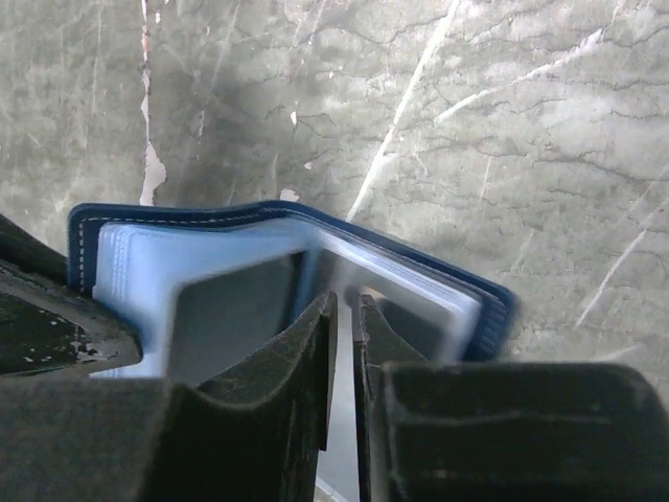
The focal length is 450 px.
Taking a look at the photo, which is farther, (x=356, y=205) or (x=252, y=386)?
(x=356, y=205)

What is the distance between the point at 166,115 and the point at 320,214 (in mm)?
90

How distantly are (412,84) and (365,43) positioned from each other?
2.1cm

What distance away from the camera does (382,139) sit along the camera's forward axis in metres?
0.145

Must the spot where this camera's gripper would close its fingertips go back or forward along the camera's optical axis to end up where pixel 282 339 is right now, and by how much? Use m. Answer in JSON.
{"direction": "back", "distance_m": 0.046}

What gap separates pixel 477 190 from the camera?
0.431 ft

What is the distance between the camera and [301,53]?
0.510 feet

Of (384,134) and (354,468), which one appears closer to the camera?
(384,134)

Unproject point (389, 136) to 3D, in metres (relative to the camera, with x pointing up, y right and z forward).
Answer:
(0.036, 0.018, 0.144)

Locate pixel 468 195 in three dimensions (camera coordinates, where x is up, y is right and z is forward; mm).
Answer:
(17, 40, 133)

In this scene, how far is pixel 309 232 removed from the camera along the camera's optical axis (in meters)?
0.162

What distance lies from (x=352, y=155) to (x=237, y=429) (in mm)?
119

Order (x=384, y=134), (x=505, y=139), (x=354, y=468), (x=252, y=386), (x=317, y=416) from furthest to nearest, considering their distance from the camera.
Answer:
(x=354, y=468)
(x=384, y=134)
(x=505, y=139)
(x=317, y=416)
(x=252, y=386)

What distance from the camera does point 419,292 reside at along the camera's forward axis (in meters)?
0.146

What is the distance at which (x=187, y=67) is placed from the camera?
188 mm

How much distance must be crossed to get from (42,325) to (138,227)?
4.1cm

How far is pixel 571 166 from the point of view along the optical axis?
0.380 feet

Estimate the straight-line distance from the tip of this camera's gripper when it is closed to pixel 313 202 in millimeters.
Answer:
41

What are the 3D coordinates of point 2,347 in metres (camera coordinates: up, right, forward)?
(-0.028, -0.096, 0.136)

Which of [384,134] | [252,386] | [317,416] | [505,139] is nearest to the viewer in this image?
[252,386]

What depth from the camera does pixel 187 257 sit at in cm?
13.4

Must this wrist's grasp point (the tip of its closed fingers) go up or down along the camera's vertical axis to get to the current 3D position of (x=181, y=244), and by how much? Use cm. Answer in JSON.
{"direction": "up", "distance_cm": 2.0}

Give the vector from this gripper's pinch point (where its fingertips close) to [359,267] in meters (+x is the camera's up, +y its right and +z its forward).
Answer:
(0.012, 0.005, 0.007)

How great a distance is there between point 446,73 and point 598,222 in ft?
0.194

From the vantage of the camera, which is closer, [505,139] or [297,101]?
[505,139]

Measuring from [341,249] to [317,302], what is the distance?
0.031 metres

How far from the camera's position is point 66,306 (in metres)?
0.134
